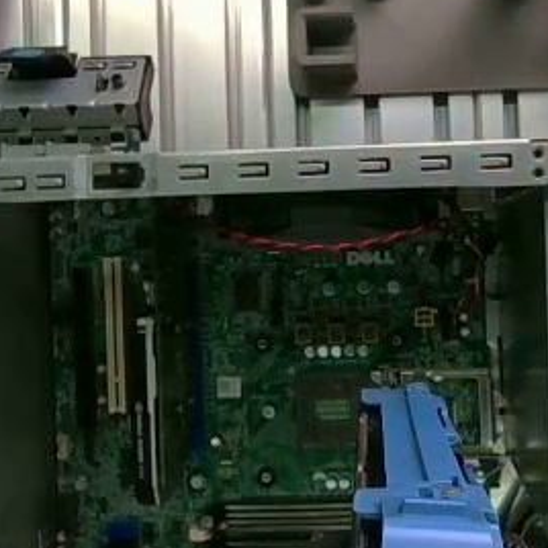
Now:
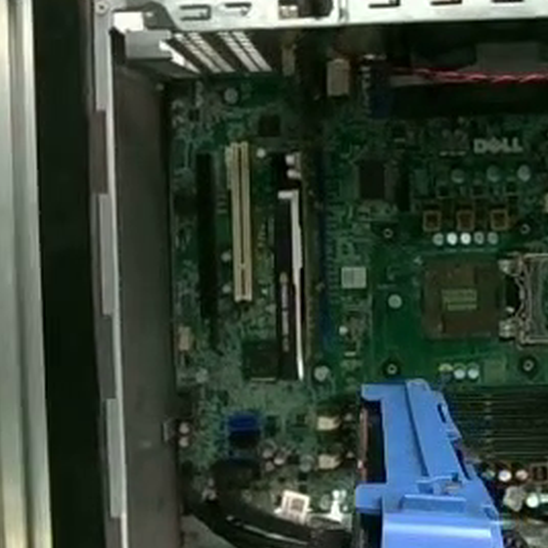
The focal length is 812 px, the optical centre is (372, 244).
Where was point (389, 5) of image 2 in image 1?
[198, 177]
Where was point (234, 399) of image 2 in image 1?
[112, 506]
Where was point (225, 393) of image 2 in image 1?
[104, 500]
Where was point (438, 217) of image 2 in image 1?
[309, 330]
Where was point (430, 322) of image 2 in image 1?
[303, 431]
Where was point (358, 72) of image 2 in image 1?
hidden
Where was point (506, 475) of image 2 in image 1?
out of view
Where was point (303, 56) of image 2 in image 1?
hidden
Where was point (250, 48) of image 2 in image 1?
hidden
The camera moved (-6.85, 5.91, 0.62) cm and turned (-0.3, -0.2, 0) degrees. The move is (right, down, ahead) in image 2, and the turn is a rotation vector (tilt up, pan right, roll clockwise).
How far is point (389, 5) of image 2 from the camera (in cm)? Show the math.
Match in image 1: (198, 177)
Lens distortion: small
Without the rotation = (198, 177) rotated by (0.3, 0.2, 0) degrees = (201, 173)
Shift in x = 201 − 389 = -188 px
Pixels from centre = 201 − 372 = -171 px
Depth = (focal length × move right − pixels from centre × move ahead) / shift = (812 × (-6.85) − (-171) × 0.62) / (-188) = (-5562.2 − (-106.02)) / (-188) = -5456.18 / (-188) = 29.0 cm
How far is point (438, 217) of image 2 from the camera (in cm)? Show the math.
Match in image 1: (309, 330)
Lens distortion: small
Without the rotation = (309, 330) rotated by (0.3, 0.2, 0) degrees = (312, 326)
Shift in x = 312 − 438 = -126 px
Pixels from centre = 312 − 372 = -60 px
Depth = (focal length × move right − pixels from centre × move ahead) / shift = (812 × (-6.85) − (-60) × 0.62) / (-126) = (-5562.2 − (-37.2)) / (-126) = -5525 / (-126) = 43.8 cm
